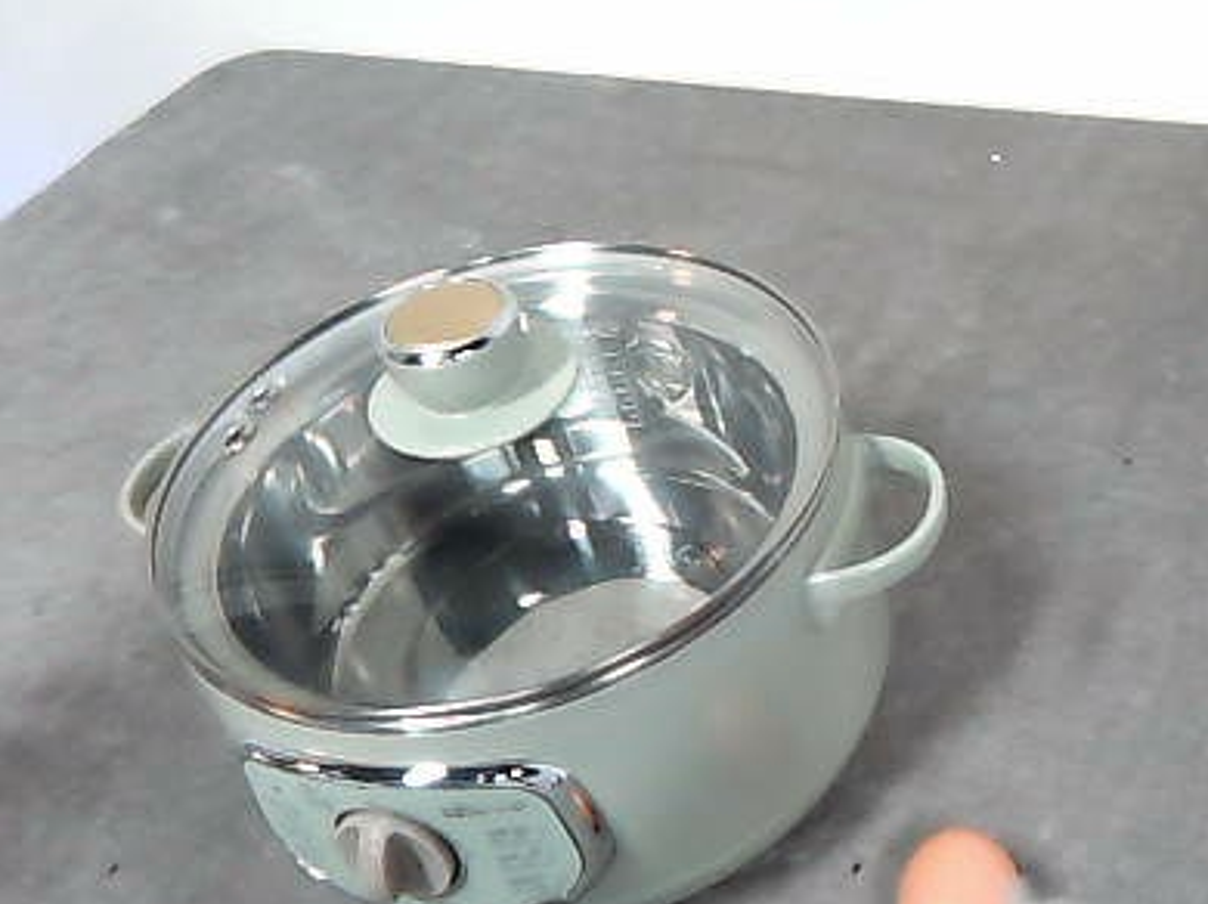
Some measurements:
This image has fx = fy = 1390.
Verify: width of the knob at pixel x=401, y=859 > 5 cm? Yes or no?
No

Which object, the pot or the egg, has more distance to the camera?
The pot is deeper.

Tell me how far it is between the knob at pixel x=401, y=859 and the lid at pixel x=518, y=472. (Unit: centimetres)
Estimated: 18.3 cm.

